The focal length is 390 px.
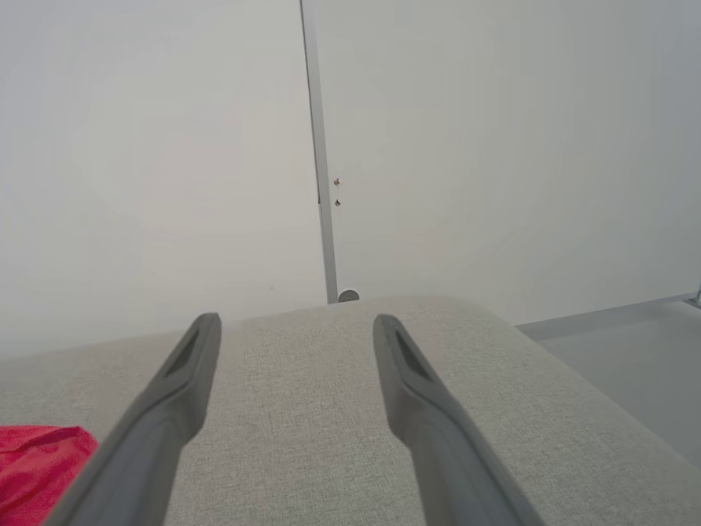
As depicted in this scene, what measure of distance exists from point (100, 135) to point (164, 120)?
9.7 centimetres

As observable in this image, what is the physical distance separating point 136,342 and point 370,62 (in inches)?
21.49

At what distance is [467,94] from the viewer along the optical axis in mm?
713

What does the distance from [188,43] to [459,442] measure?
2.042 ft

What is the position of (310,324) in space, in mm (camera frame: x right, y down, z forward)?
(-47, 73, 455)

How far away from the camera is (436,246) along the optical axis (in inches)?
31.77

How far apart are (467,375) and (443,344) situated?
0.05 meters

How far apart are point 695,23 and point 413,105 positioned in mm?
568

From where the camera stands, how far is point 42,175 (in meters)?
0.52

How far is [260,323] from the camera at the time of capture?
0.46m

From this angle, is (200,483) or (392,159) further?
(392,159)

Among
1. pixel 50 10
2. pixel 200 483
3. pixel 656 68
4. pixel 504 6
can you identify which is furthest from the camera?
pixel 656 68

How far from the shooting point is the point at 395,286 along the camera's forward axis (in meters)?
0.82

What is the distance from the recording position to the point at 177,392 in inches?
2.89

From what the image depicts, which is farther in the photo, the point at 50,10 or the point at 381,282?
the point at 381,282

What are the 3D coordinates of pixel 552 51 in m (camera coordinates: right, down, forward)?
(0.344, -0.363, 0.730)

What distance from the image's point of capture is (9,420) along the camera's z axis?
286 millimetres

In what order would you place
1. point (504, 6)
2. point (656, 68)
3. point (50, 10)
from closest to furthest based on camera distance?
1. point (50, 10)
2. point (504, 6)
3. point (656, 68)

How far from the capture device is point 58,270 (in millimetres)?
563

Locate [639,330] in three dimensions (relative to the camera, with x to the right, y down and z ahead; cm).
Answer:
(72.8, 17.4, 106.2)

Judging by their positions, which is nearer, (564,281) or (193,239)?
(193,239)

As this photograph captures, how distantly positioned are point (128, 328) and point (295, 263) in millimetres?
316

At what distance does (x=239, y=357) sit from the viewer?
377 millimetres
